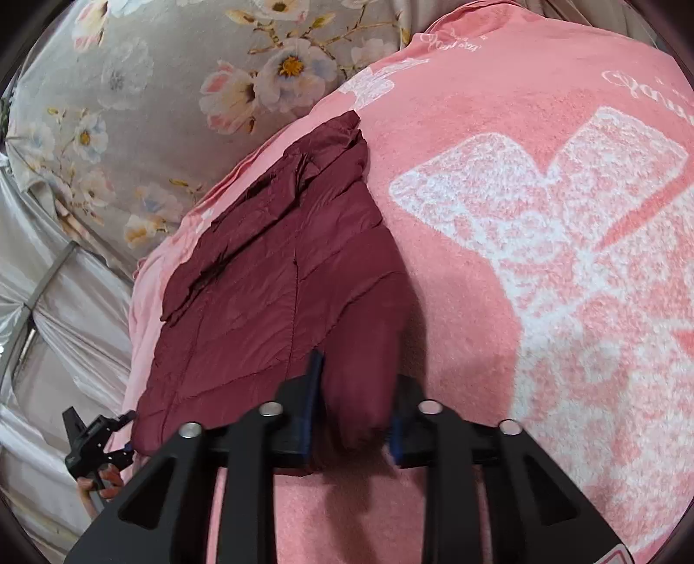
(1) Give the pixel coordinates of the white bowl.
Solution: not found
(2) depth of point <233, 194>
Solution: 64.0 cm
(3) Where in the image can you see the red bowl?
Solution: not visible
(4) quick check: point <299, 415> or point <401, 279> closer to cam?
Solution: point <299, 415>
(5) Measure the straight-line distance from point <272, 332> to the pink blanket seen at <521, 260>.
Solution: 15.7 cm
